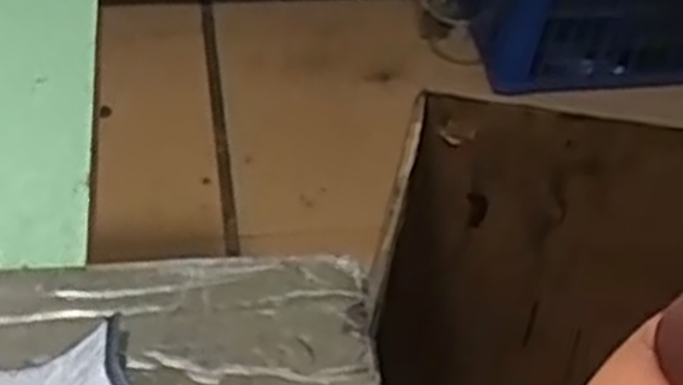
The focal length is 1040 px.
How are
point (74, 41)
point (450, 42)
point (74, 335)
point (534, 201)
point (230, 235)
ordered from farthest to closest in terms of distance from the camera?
point (450, 42)
point (230, 235)
point (534, 201)
point (74, 41)
point (74, 335)

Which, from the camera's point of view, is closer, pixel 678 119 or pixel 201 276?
pixel 201 276

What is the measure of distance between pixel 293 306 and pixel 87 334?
0.10 m

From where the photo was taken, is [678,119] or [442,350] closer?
[442,350]

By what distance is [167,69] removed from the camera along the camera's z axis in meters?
1.71

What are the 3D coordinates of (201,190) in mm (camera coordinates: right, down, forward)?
(-217, -3, 1599)

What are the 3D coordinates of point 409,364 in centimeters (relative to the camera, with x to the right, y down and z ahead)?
(6.8, 17.4, 105.0)

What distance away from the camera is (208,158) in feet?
5.36

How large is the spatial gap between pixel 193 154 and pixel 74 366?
46.63 inches

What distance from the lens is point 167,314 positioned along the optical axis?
1.597 ft

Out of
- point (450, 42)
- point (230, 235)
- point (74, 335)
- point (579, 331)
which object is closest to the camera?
point (74, 335)

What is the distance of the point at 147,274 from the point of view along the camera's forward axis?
1.649 feet

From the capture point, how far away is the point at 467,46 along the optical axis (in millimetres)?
1837

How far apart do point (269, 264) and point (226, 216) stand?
1089mm

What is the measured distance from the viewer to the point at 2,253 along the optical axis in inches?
22.27

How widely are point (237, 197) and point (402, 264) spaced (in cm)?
66.2

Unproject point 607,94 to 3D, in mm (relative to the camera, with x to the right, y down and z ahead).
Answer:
(466, -172, 1886)

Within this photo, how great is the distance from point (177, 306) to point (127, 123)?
3.909 ft

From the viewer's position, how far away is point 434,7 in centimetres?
185.9

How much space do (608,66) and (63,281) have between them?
150.3 cm

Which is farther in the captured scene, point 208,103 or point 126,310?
point 208,103

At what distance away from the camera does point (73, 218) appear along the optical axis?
1.945ft

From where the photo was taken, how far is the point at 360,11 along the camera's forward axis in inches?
73.06
